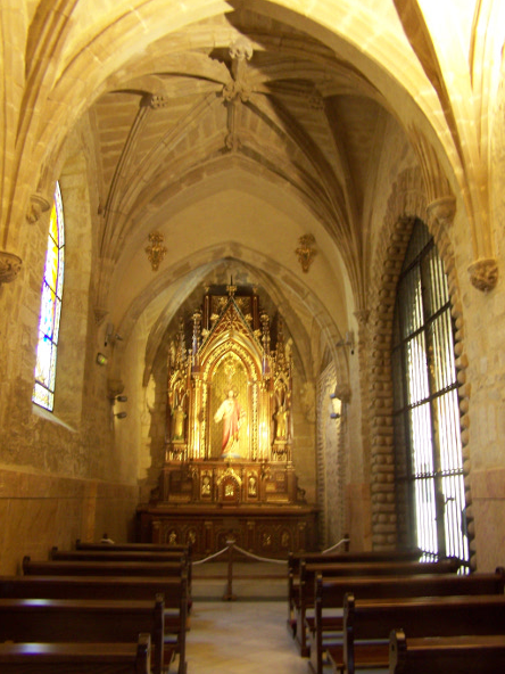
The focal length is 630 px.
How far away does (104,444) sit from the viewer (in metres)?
11.6

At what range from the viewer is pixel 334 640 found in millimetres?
6014

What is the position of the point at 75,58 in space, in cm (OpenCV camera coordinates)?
(-185, -291, 661)

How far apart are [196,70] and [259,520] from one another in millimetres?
10082

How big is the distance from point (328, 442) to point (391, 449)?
19.2 feet

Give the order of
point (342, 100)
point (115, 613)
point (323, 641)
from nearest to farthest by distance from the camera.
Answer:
point (115, 613), point (323, 641), point (342, 100)

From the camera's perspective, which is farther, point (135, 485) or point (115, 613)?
point (135, 485)

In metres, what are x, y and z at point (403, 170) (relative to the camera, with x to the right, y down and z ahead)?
(2.08, -2.30, 8.67)

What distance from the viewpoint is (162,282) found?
1290cm

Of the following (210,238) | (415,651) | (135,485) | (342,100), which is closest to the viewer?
(415,651)

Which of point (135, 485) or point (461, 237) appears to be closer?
point (461, 237)

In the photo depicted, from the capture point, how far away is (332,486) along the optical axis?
15.2 metres

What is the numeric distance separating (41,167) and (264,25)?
12.5 ft

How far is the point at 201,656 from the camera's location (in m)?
6.09

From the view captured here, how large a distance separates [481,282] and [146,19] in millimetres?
4506

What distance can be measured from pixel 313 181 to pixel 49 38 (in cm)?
578

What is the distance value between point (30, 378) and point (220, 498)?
31.3ft

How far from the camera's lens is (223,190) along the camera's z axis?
12.6 meters

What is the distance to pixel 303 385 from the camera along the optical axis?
17.6 metres

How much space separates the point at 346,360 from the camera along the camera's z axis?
12.2m

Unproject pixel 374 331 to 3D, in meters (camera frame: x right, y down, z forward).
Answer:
(2.05, -0.09, 10.55)

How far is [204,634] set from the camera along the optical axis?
708 centimetres

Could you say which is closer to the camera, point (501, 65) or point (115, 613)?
point (115, 613)
